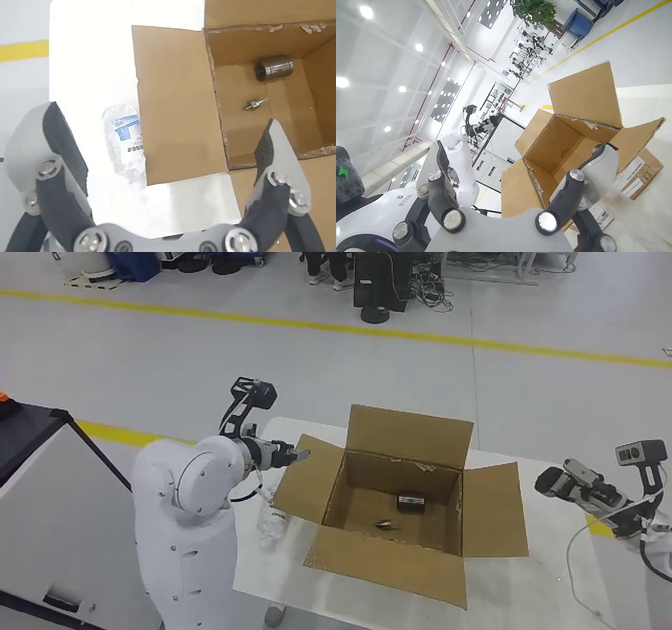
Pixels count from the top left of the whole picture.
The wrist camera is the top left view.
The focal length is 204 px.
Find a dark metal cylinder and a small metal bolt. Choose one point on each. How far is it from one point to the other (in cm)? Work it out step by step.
Dark metal cylinder: pixel (274, 69), depth ≈ 45.1 cm
Small metal bolt: pixel (256, 104), depth ≈ 46.2 cm
Offset across the image ≈ 8.6 cm
Depth offset = 46.2 − 45.1 = 1.1 cm
Straight-line distance = √(offset across the image² + depth offset²) = √(8.6² + 1.1²) = 8.7 cm
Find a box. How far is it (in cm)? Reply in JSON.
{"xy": [295, 100], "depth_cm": 49.3}
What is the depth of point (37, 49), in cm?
110.0
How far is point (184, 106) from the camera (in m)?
0.292
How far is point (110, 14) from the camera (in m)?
0.509
